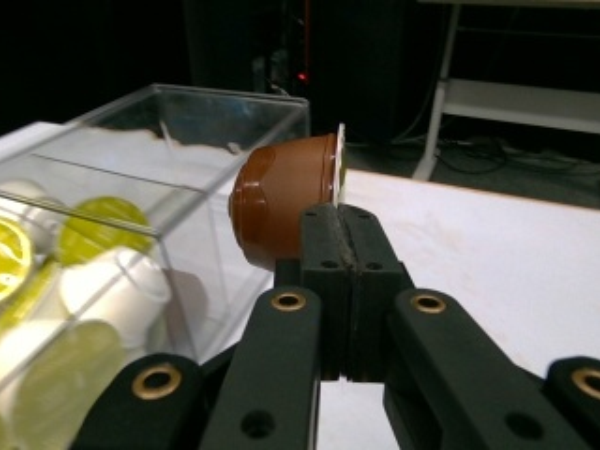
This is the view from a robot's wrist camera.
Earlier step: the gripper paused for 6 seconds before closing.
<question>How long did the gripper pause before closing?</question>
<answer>The gripper paused for 6 seconds before closing.</answer>
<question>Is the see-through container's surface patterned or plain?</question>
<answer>Its surface is plain and clear, with no printed pattern.</answer>
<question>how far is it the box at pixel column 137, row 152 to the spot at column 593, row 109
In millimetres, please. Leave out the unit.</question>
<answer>1817</answer>
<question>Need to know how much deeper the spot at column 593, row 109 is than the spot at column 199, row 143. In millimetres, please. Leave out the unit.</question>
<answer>1192</answer>
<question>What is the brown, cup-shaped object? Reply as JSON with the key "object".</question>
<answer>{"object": "coffee capsule"}</answer>
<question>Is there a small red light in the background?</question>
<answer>Yes, there is.</answer>
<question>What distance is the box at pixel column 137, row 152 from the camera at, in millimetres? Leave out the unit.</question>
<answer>365</answer>
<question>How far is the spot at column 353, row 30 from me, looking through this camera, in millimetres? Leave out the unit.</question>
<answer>1552</answer>
